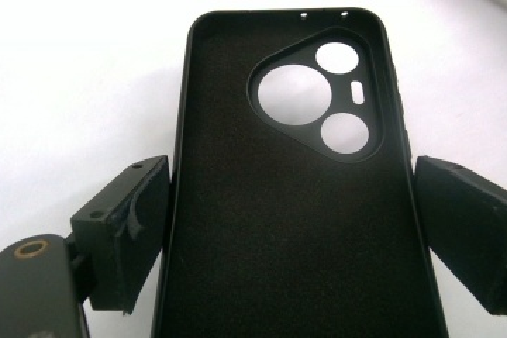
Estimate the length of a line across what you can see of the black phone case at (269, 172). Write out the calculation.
Actual size ≈ 7.1 cm
Endpoints: (175, 172), (410, 172)
Size in pixels = 410 - 175 = 235 px
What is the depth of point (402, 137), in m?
0.096
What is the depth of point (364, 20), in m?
0.113
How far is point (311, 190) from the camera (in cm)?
9.1
